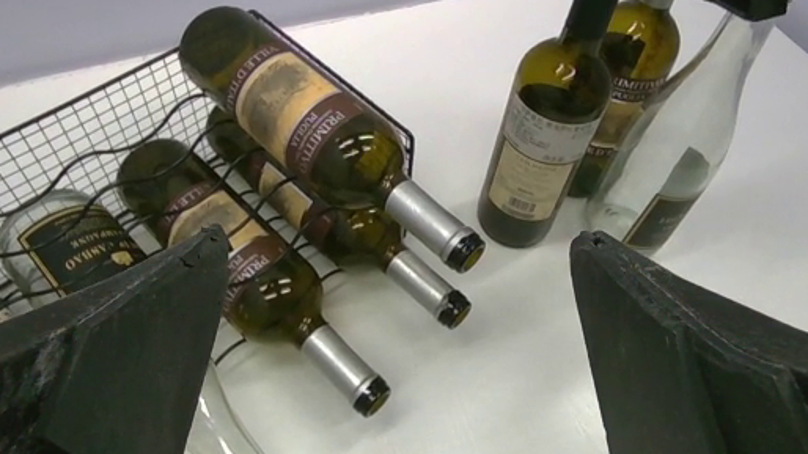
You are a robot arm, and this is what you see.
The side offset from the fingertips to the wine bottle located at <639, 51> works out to seventeen centimetres to the right.
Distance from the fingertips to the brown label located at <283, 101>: thirty-one centimetres.
